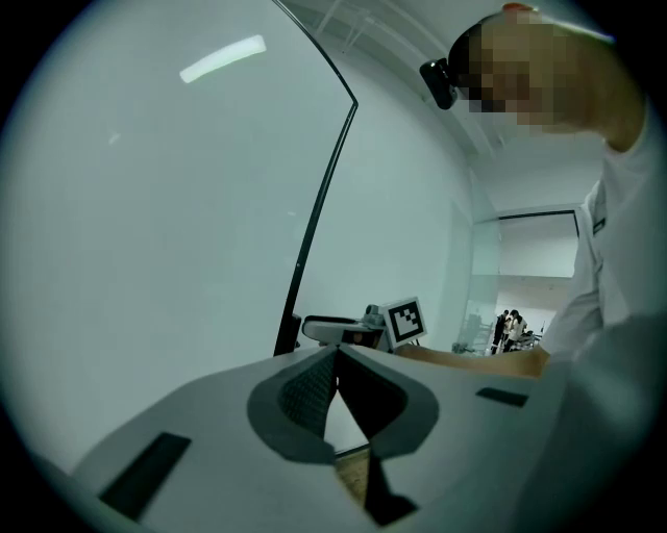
**Question:** The spot at pixel (464, 290) or the spot at pixel (380, 205): which one is nearer the camera?
**Answer:** the spot at pixel (380, 205)

**Question:** Report the point-to-point distance between the spot at pixel (464, 290) and the spot at pixel (454, 332).
**Answer:** 40.4 centimetres

**Question:** i need the depth for the spot at pixel (231, 350)
**Answer:** 47.0 centimetres

**Question:** For the log: distance between the spot at pixel (380, 205) and the spot at pixel (231, 350)?
**Answer:** 92.8 centimetres

**Question:** Depth to the spot at pixel (375, 192), please.
**Answer:** 76.5 centimetres

